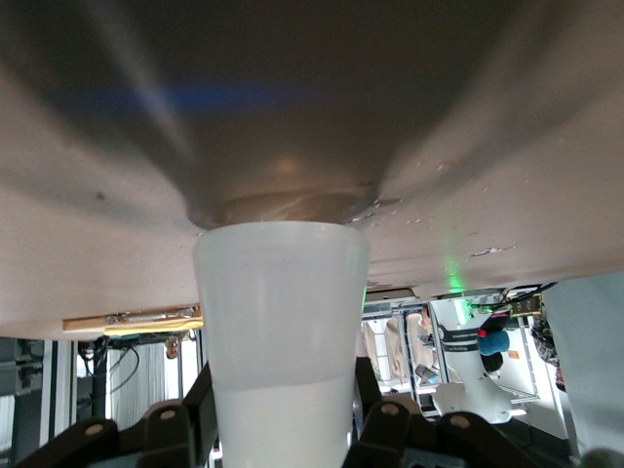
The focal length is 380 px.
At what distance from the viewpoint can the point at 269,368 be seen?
0.384ft

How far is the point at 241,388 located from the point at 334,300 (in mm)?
41

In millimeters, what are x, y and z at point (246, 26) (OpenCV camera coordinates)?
(-10, -31, 55)

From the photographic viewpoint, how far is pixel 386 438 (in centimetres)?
10.1

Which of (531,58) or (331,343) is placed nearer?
(531,58)

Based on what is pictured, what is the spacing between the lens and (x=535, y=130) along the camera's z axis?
10.0cm

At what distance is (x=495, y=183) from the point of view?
0.141 meters

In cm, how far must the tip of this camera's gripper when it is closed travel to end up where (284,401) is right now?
4.8

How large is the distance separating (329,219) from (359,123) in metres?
0.081

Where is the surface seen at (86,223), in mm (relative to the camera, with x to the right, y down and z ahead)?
(-81, -4, 133)

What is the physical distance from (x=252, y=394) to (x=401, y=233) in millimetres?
126

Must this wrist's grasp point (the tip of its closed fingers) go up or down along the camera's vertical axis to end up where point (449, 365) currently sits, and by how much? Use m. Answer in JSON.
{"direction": "down", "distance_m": 0.362}

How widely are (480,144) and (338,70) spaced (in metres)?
0.057

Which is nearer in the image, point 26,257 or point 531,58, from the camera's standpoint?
point 531,58

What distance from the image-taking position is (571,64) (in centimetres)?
7.3

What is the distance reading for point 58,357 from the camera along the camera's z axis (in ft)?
2.300

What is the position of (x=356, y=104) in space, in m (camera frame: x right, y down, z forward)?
(0.009, -0.027, 0.079)

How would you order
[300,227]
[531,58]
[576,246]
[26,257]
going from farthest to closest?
[576,246] > [26,257] > [300,227] > [531,58]

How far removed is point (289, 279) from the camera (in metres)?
0.117

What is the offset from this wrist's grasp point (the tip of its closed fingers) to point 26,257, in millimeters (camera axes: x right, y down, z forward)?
(-119, -50, 4)

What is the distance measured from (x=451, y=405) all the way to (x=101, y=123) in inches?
50.51

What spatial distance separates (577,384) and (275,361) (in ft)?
7.388

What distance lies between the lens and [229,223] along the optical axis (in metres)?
0.153

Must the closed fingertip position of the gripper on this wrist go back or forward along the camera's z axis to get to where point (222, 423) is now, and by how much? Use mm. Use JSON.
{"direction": "back", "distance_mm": 35}

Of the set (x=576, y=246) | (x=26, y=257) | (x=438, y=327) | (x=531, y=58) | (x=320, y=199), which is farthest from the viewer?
(x=438, y=327)

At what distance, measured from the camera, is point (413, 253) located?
28.7 cm

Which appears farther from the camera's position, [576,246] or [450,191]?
[576,246]
